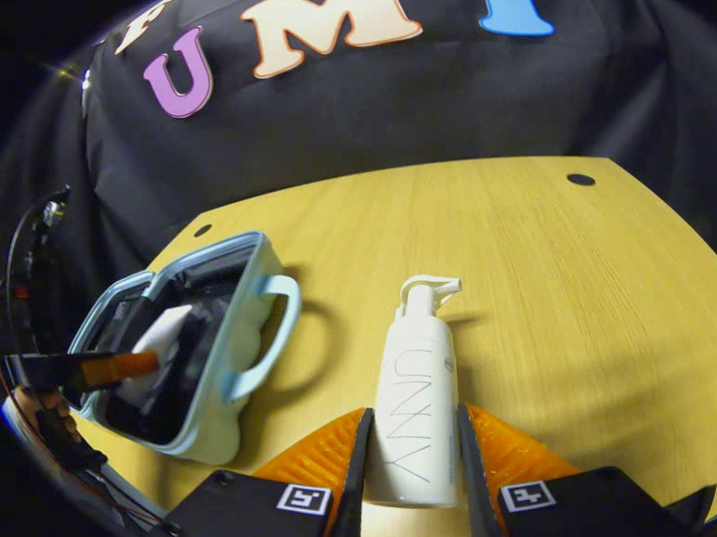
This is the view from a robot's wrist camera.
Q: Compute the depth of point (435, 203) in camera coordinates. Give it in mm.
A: 501
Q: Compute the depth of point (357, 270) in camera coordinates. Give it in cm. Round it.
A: 41
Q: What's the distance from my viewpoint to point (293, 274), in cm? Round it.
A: 45
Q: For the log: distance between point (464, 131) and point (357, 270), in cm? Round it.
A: 47
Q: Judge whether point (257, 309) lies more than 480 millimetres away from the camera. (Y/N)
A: N
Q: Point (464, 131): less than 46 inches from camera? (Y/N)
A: Y
